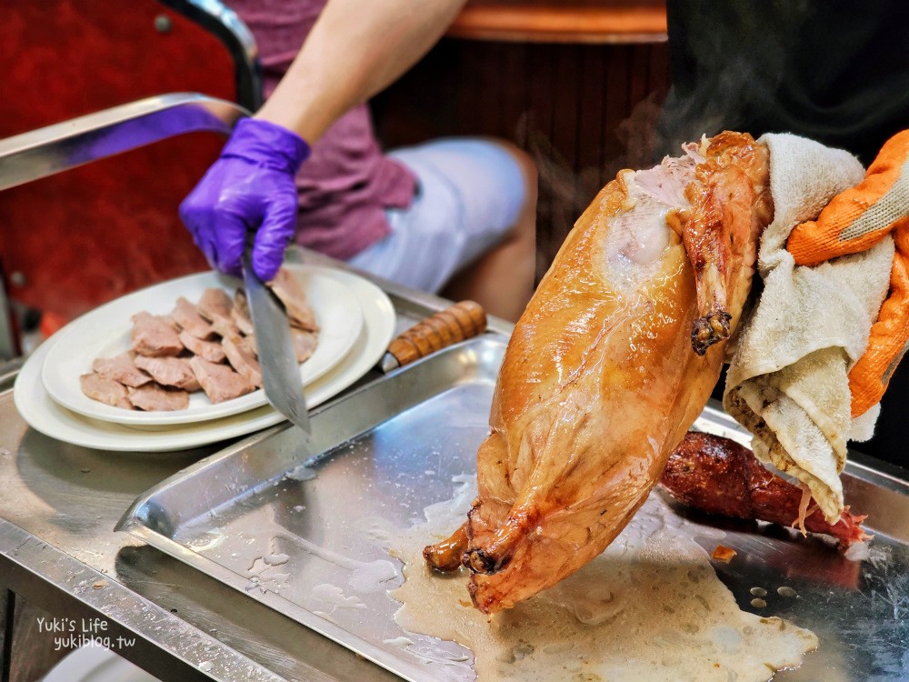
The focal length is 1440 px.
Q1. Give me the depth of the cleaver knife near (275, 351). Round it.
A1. 45 in

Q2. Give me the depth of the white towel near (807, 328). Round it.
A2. 35 in

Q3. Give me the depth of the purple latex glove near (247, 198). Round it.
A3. 50 in

